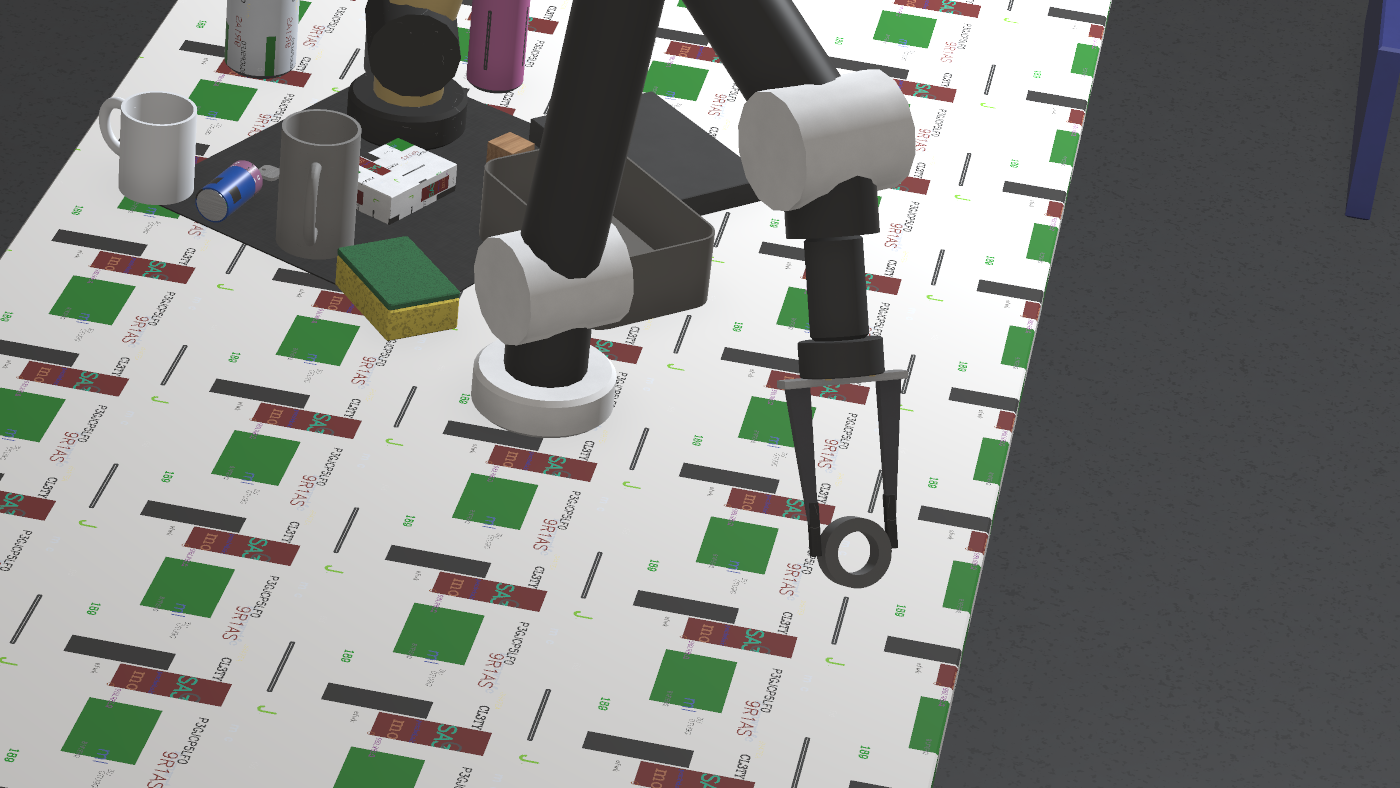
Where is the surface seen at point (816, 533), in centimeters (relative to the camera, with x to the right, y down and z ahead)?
(8.5, 10.2, 311.6)

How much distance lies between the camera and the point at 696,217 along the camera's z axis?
3.645 meters

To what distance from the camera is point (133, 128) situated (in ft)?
12.039

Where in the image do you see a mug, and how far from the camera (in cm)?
(318, 183), 358.4 cm

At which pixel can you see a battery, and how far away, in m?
(228, 191), 3.675 m

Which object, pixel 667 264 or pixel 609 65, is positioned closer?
pixel 609 65

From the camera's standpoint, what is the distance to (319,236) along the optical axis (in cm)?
363.6

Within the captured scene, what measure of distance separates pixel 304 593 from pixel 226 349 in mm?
362

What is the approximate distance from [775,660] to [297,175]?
0.691m

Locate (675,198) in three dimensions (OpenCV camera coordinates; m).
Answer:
(-0.021, -0.168, 3.667)

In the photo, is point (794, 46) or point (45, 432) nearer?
point (794, 46)

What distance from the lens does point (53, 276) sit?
3581mm

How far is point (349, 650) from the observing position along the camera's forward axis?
3.152 meters

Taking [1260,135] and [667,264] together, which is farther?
[1260,135]

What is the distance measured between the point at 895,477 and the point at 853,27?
43.25 inches

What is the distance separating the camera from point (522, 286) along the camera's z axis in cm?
337.0

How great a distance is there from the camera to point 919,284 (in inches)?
146.42

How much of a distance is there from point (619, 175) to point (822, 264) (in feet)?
0.969

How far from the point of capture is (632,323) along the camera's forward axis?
3.607 metres
